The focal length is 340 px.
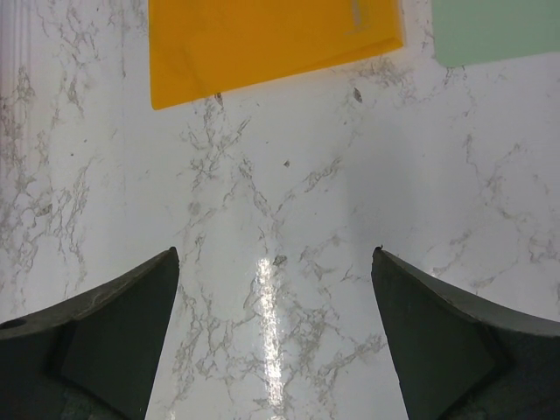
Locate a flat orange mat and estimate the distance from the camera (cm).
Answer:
(262, 39), 30.9 cm

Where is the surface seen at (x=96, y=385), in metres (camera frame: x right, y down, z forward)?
(-0.045, 0.043, 0.083)

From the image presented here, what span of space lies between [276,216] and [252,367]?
12.9 centimetres

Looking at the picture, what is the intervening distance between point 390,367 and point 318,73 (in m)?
0.24

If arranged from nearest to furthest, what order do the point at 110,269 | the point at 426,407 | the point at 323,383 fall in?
the point at 426,407 → the point at 323,383 → the point at 110,269

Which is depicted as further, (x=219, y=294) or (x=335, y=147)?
(x=219, y=294)

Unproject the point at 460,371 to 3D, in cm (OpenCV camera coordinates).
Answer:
(4.2, 3.7, 7.8)

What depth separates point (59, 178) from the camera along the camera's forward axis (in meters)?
0.38

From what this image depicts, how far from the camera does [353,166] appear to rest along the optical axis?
0.28 meters

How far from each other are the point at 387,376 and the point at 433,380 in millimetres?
185

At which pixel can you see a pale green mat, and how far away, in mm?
(494, 31), 251 mm

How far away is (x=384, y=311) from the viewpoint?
0.13 metres

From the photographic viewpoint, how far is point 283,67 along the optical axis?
0.30 m

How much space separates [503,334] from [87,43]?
1.514 feet

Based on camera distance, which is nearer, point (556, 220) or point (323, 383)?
point (556, 220)

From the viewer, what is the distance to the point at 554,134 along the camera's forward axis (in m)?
0.23

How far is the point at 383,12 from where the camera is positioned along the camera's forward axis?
0.26m

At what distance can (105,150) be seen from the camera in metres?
0.36

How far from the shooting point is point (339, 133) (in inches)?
11.11
